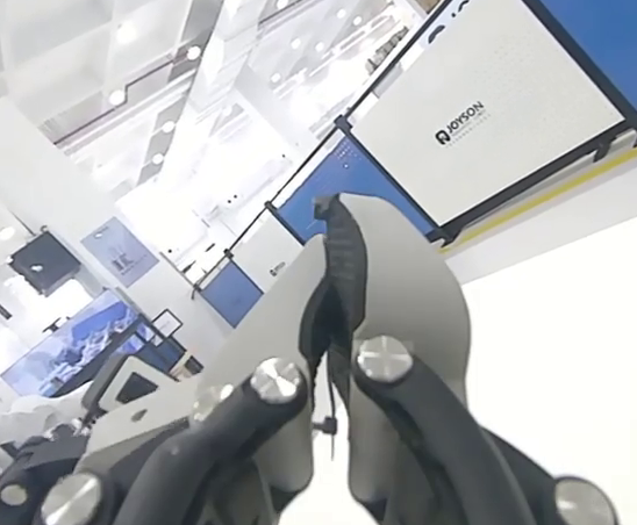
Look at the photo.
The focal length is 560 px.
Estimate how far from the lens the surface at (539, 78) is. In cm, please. 242.9 cm
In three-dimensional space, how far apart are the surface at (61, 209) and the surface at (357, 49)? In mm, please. 5312 mm
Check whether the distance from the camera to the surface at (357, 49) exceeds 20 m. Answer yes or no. No
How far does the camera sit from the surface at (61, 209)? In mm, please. 5597 mm
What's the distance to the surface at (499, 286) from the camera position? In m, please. 0.641 m
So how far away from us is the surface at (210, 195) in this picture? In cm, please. 809.6 cm
